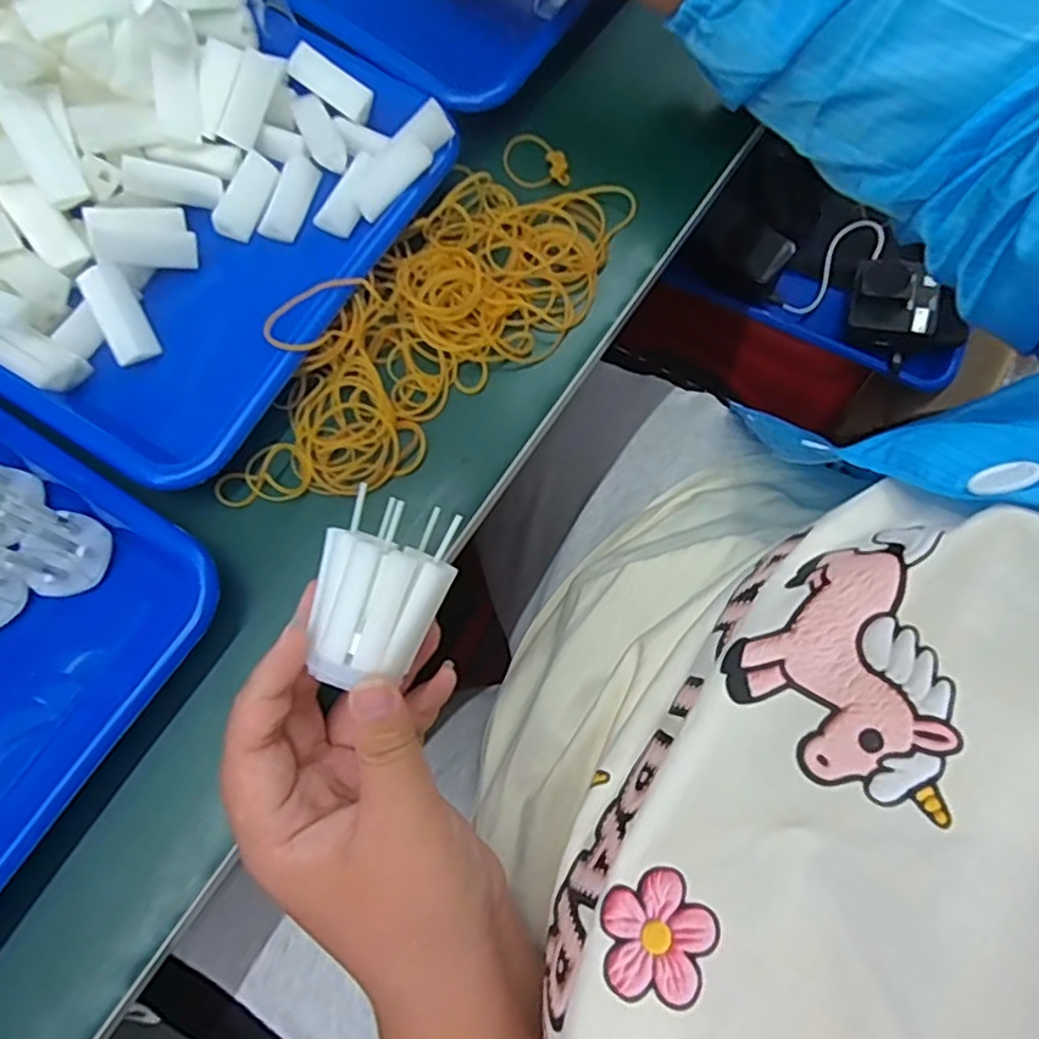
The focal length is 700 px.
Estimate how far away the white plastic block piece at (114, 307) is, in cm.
34.3
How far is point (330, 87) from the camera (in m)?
0.37
